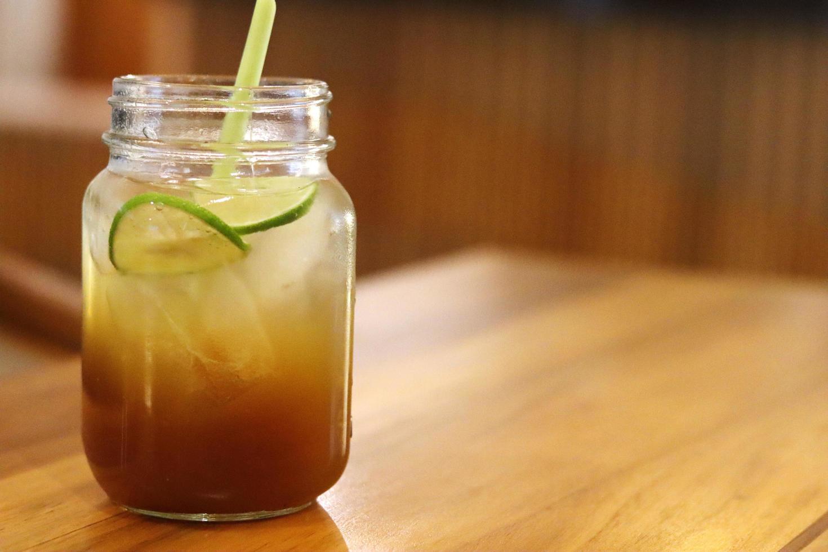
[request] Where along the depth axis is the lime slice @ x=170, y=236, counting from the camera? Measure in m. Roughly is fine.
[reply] 0.50 m.
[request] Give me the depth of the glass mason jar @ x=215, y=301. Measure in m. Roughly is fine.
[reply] 0.51 m.
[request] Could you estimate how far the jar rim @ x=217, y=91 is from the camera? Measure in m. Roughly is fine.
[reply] 0.51 m.
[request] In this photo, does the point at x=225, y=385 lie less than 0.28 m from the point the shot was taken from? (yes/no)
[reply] No.
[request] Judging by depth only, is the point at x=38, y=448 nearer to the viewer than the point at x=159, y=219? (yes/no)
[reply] No.
